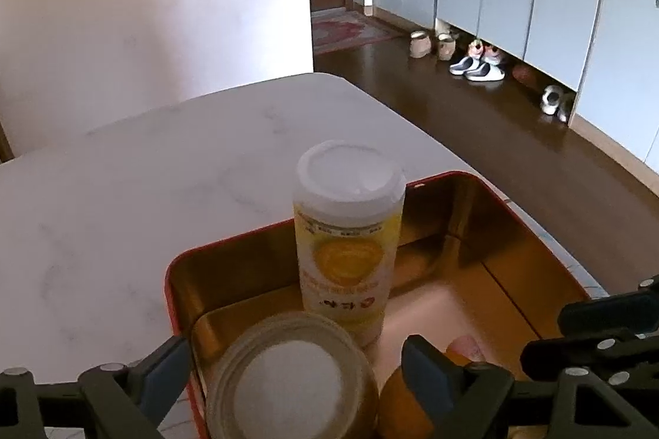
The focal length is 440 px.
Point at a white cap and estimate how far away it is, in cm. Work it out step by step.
Position in the image: (345, 184)
Edges: (296, 174), (403, 194)
Apparent size = √((403 − 296)² + (194 − 174)²) = 109 px
Actual size ≈ 4.2 cm
Depth = focal length × actual size ÷ apparent size = 440 × 4.2 ÷ 109 = 17.0 cm
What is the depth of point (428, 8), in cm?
223.7
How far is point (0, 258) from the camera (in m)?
0.309
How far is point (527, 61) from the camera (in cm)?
178.3
